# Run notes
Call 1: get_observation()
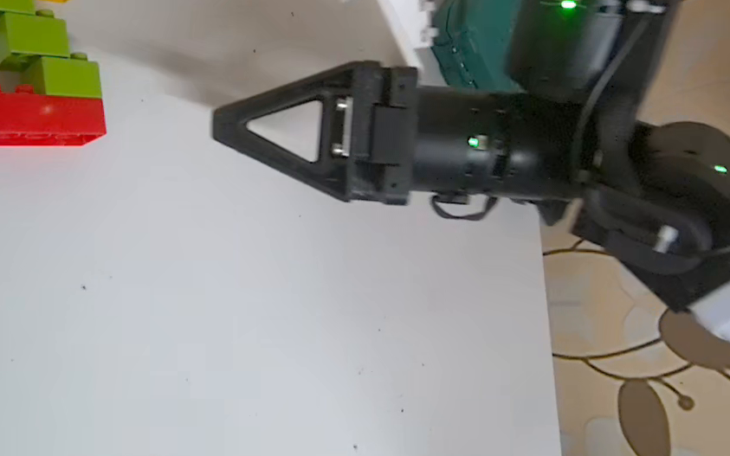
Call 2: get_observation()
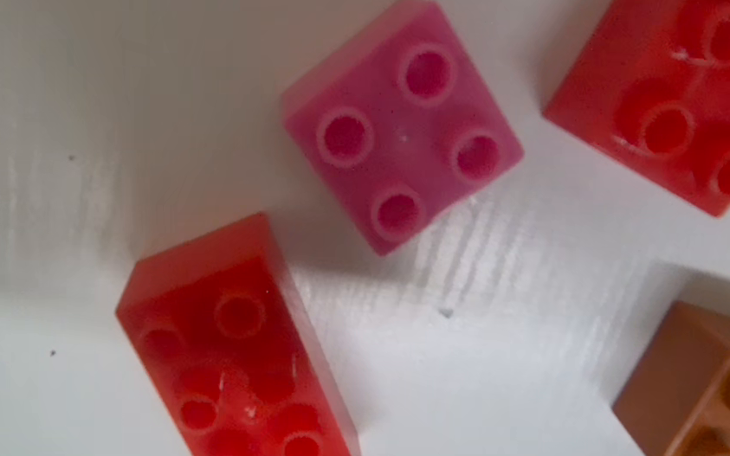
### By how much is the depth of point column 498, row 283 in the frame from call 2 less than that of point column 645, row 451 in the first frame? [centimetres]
67.9 centimetres

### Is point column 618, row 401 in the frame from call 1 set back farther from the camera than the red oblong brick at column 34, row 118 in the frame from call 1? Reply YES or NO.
YES

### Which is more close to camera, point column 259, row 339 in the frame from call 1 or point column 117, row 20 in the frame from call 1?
point column 117, row 20 in the frame from call 1

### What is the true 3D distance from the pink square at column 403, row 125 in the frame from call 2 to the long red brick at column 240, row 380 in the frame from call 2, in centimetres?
5.7 centimetres

